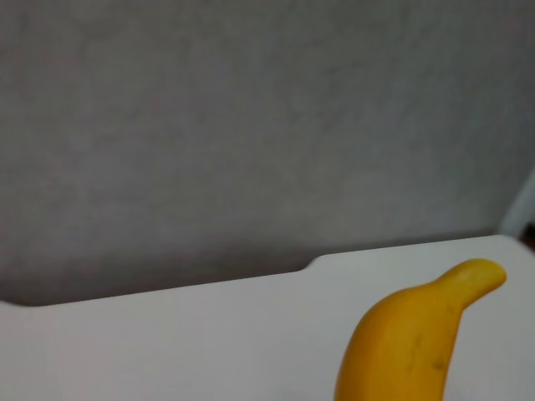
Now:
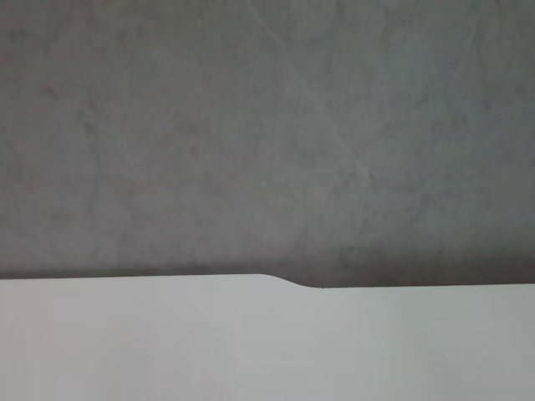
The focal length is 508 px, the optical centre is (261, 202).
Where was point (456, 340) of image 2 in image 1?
[164, 342]
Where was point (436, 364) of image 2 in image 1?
[138, 371]
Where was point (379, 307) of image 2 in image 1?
[91, 317]
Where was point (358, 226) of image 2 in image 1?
[70, 236]
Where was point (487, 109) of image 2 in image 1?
[186, 121]
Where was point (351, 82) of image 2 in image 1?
[28, 93]
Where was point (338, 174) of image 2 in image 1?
[34, 186]
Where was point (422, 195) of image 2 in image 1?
[135, 202]
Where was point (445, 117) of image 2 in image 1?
[144, 128]
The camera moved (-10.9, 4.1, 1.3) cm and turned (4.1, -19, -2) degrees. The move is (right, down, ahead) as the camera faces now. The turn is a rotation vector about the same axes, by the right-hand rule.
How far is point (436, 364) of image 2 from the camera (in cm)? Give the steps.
In image 1: (138, 371)
Lens distortion: small
With the camera's turn undone = (138, 371) rotated by (-4.1, 19, 2) degrees = (302, 406)
Parallax in x = 302 - 436 = -134 px
Pixels from centre = 302 - 261 = 41 px
Depth = (focal length × move right - pixels from centre × move ahead) / parallax = (508 × (-10.9) - 41 × 1.3) / (-134) = (-5537.2 - 53.3) / (-134) = -5590.5 / (-134) = 41.7 cm
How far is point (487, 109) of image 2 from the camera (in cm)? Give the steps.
In image 1: (186, 121)
Lens distortion: small
With the camera's turn undone = (186, 121) rotated by (-4.1, 19, 2) degrees = (358, 158)
Parallax in x = 358 - 487 = -129 px
Pixels from centre = 358 - 261 = 97 px
Depth = (focal length × move right - pixels from centre × move ahead) / parallax = (508 × (-10.9) - 97 × 1.3) / (-129) = (-5537.2 - 126.1) / (-129) = -5663.3 / (-129) = 43.9 cm
